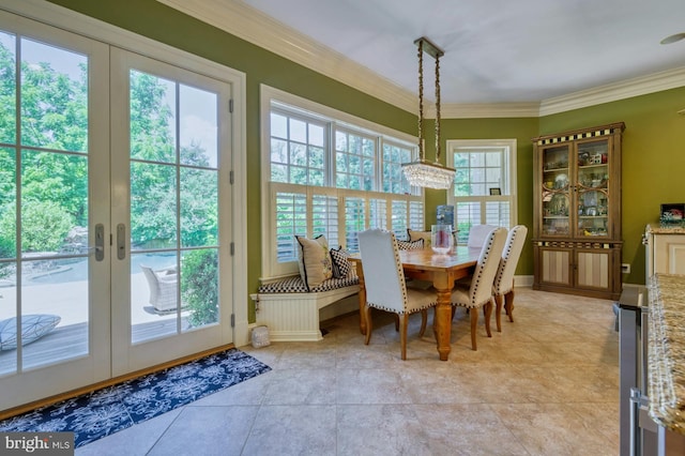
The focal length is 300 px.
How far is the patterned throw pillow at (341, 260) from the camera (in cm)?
309.4
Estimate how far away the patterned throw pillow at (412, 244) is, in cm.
396.3
